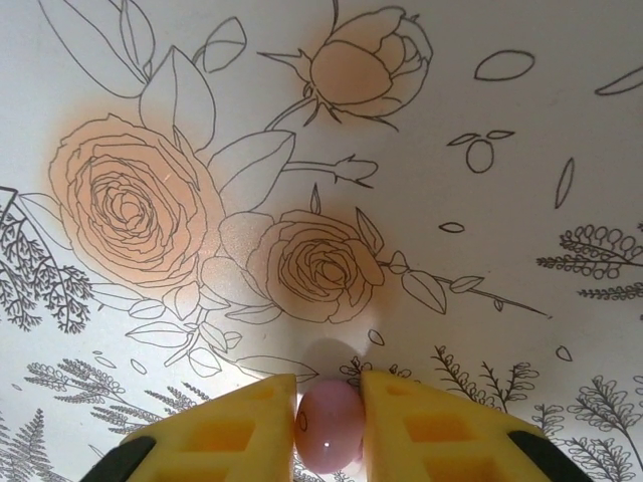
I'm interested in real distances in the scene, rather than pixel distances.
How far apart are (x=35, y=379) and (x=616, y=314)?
15.1cm

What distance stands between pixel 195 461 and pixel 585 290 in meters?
0.073

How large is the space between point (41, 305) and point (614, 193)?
0.131 meters

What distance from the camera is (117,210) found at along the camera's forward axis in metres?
0.085

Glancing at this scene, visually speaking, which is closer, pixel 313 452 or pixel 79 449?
pixel 313 452

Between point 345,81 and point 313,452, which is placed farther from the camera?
point 313,452

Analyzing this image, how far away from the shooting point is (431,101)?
6.4cm

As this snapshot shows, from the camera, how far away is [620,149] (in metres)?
0.061

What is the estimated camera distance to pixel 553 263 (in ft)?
0.233

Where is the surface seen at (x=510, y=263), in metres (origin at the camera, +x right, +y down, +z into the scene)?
(0.035, 0.004, 0.073)

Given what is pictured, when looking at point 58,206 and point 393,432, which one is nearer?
point 393,432

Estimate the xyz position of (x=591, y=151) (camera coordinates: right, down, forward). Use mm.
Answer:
(43, -14, 62)

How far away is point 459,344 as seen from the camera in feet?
0.270

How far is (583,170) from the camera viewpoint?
0.208ft

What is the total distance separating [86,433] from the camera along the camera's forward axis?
124 mm

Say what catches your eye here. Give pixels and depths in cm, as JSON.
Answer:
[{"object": "pink earbud", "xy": [330, 434], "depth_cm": 8.5}, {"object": "floral table", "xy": [472, 221], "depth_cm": 7.1}]

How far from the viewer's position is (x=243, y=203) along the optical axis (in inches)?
3.07

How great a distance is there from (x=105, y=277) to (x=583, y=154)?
102 millimetres
